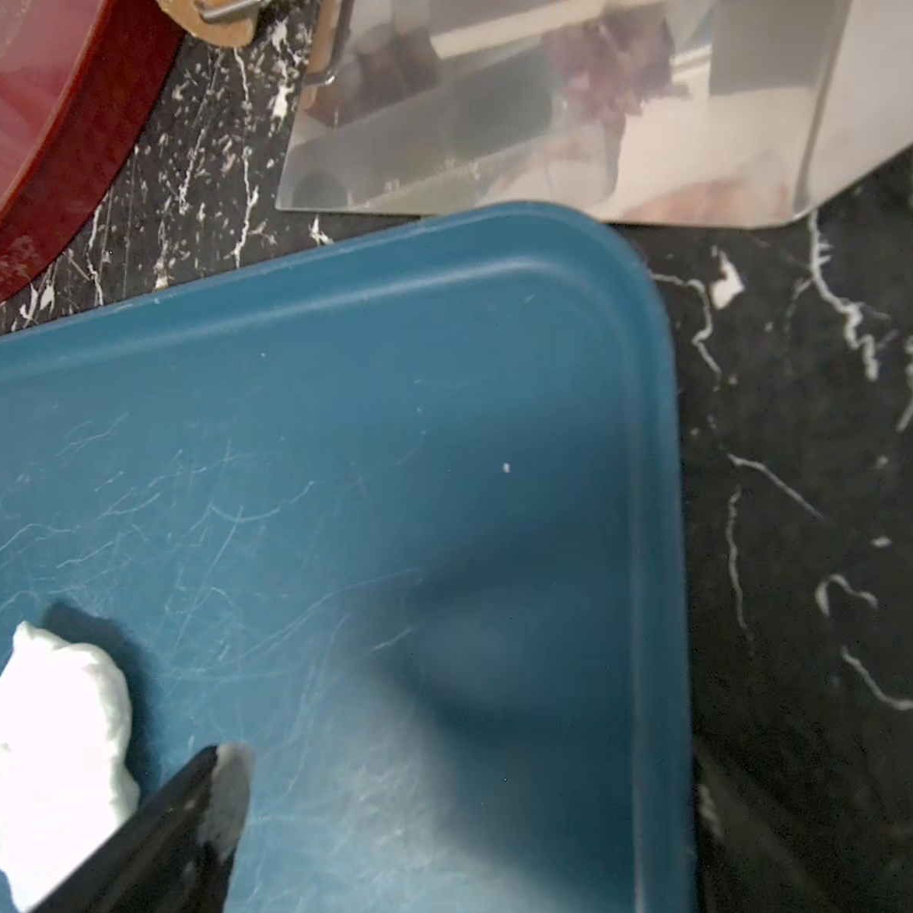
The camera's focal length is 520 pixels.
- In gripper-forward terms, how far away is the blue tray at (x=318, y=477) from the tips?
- 0.060 meters
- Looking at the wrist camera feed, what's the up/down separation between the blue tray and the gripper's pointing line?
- up: 0.025 meters
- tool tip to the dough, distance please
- 0.140 meters
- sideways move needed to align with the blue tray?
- left: 0.038 meters
